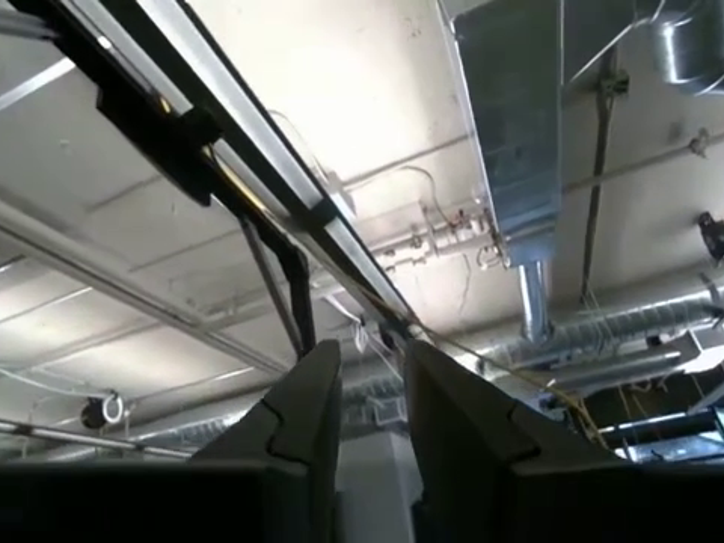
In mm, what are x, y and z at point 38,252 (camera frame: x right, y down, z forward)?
(-1749, -102, 2527)

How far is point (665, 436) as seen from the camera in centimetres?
620.6

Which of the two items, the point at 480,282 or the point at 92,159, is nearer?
the point at 92,159

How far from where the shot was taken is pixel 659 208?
12.108 feet

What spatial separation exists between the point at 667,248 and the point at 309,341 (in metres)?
4.173

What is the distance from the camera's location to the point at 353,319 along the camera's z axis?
4.340 m

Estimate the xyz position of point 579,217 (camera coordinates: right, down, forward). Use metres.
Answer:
(1.567, -0.386, 3.630)

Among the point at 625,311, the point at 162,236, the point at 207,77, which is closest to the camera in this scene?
the point at 207,77

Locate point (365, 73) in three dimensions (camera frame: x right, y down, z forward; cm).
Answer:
(1.4, -89.8, 222.6)

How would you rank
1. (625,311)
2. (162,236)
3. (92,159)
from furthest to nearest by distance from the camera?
(625,311)
(162,236)
(92,159)

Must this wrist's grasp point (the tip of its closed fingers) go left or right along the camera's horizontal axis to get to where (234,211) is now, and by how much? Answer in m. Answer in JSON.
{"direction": "left", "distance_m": 0.238}

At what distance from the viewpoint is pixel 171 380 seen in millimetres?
4800

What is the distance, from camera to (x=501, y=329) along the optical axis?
490.9 cm

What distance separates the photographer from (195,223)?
9.513 feet

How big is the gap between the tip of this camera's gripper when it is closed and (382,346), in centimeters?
468.5

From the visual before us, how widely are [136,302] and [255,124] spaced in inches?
88.51

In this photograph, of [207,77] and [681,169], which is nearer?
[207,77]

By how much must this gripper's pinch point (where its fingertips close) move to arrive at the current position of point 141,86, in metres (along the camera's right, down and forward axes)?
(-0.301, -0.267, 0.529)

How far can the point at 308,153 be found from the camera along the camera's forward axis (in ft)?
8.482

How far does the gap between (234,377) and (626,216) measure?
380.4 cm

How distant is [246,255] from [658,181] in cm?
281.8

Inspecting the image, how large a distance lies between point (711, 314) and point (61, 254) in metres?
5.348

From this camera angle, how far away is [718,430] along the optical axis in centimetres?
603.6

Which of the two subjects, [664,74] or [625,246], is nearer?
[664,74]

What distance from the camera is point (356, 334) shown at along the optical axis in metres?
4.535

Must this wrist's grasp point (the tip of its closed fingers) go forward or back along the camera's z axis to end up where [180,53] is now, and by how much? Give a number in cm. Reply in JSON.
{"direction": "forward", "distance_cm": 99.0}

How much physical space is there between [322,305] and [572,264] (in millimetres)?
2130
